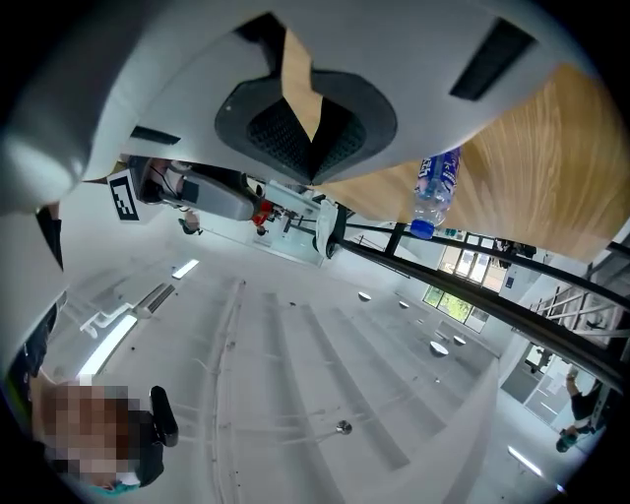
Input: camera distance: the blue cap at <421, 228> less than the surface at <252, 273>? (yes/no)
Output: yes
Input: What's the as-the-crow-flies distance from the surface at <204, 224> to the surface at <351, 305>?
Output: about 6.60 metres
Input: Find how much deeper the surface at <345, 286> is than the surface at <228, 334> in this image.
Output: about 3.60 metres
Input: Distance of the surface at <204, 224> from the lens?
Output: about 4.17 metres
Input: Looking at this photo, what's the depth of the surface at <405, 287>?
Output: about 6.60 metres
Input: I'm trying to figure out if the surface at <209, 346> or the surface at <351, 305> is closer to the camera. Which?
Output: the surface at <209, 346>
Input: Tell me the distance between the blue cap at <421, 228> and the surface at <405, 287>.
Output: about 7.91 metres
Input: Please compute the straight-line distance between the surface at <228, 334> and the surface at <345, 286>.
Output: about 4.67 metres
